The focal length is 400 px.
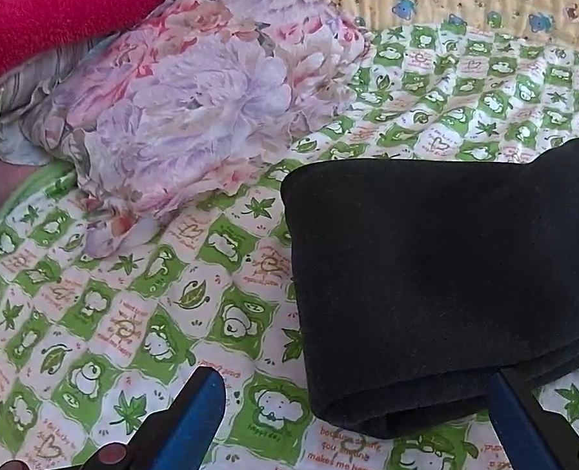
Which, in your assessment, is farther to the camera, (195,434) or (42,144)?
(42,144)

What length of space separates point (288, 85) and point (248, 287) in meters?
0.273

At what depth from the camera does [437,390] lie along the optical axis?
14.6 centimetres

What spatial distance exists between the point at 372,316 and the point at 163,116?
27.6 centimetres

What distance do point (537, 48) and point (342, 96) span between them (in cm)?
30.3

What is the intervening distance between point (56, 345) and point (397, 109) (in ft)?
1.365

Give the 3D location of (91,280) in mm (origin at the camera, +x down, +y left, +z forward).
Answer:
(32, 154, 279)

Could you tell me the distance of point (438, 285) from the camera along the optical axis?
0.563 feet

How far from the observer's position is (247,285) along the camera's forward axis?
0.262m

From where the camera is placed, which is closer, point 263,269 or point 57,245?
point 263,269

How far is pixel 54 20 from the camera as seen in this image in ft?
0.936

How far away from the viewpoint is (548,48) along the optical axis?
1.410 ft

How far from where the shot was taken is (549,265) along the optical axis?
16.9 cm

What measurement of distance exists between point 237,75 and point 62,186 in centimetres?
21.9

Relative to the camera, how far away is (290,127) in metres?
0.399

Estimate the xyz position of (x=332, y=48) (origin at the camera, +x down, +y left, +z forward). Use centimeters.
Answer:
(-23.7, -4.7, 46.3)

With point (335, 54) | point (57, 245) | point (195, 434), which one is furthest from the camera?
point (335, 54)

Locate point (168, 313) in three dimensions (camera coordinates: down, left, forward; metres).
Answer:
(0.049, 0.079, 0.246)

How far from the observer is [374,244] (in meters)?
0.190

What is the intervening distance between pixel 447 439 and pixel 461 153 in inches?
10.65

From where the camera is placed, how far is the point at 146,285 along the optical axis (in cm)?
26.6

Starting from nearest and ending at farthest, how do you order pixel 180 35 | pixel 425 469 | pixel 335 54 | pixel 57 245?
pixel 425 469, pixel 57 245, pixel 180 35, pixel 335 54

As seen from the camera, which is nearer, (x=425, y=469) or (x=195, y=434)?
(x=195, y=434)
